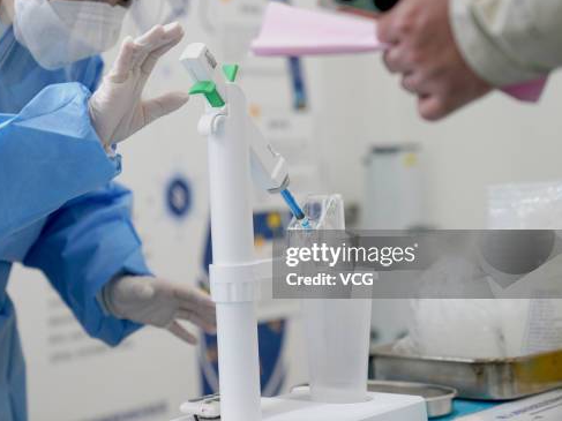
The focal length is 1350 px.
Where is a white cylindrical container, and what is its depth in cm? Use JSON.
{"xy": [336, 326], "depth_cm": 139.4}
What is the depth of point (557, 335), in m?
1.515
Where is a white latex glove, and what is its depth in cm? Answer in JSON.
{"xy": [130, 84], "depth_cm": 139.2}
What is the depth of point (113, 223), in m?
1.768
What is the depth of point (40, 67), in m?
1.560
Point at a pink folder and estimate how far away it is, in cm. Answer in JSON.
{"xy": [337, 39], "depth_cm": 137.4}
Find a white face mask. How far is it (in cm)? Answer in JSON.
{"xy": [65, 27], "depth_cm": 151.7}
